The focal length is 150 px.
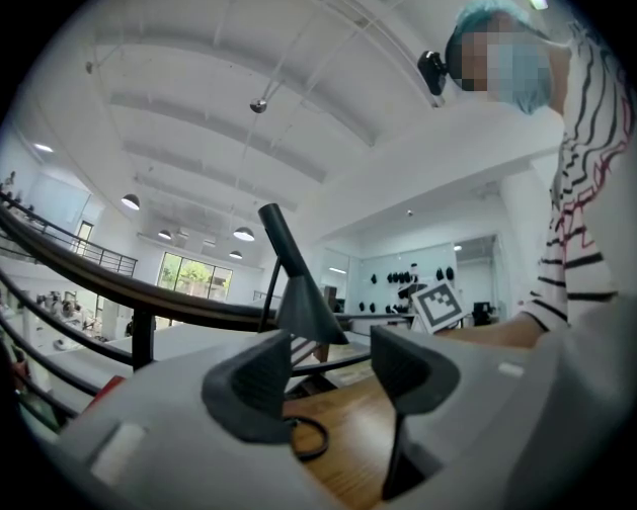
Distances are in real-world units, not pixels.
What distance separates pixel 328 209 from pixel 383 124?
1.890 metres

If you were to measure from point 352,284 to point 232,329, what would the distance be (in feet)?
13.560

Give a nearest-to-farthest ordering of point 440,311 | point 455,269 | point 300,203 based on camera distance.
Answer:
1. point 440,311
2. point 455,269
3. point 300,203

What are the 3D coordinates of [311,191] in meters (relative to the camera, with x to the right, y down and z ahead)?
(-0.206, -1.765, 4.062)

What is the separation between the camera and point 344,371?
206.6cm

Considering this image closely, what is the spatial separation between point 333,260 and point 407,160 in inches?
119.95

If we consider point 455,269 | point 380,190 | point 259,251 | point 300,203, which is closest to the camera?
point 380,190

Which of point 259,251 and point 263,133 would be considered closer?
point 263,133

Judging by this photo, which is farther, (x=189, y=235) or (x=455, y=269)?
(x=189, y=235)

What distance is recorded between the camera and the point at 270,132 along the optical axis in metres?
2.442

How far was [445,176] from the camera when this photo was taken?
3.800ft

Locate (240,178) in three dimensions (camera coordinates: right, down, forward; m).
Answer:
(-2.179, -2.111, 3.744)

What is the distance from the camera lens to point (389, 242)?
3872 mm

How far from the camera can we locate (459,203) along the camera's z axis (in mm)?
2476

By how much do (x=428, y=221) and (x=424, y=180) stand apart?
7.227 feet

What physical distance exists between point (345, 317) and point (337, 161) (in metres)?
3.297

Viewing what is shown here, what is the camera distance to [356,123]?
2.063m

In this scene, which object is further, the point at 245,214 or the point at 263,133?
the point at 245,214

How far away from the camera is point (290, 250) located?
290 millimetres

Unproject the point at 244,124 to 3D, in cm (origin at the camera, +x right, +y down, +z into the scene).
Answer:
(-148.4, -254.6, 230.3)

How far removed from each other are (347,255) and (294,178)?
257.6cm

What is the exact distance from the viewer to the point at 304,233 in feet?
12.513

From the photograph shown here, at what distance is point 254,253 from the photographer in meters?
6.620
